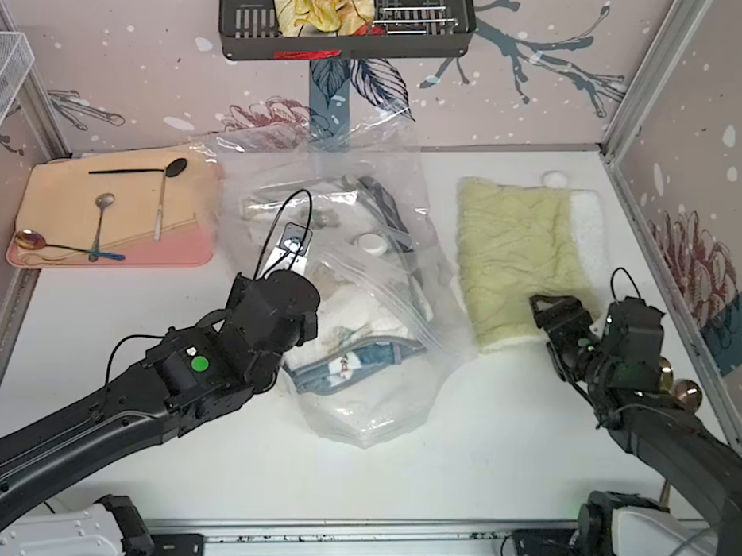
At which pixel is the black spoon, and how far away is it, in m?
(177, 166), 1.194 m
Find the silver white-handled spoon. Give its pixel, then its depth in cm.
(173, 169), 119.4 cm
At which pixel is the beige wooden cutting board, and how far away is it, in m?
(95, 201), 1.150 m
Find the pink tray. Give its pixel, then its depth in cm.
(164, 210), 113.0 cm
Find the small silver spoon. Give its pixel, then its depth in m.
(104, 200), 1.154 m
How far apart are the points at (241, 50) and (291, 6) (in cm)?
10.8
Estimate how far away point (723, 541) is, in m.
0.446
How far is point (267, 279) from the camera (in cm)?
55.6
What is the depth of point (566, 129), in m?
1.253
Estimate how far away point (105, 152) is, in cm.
125.6
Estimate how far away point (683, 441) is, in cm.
55.5
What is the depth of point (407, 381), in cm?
90.1
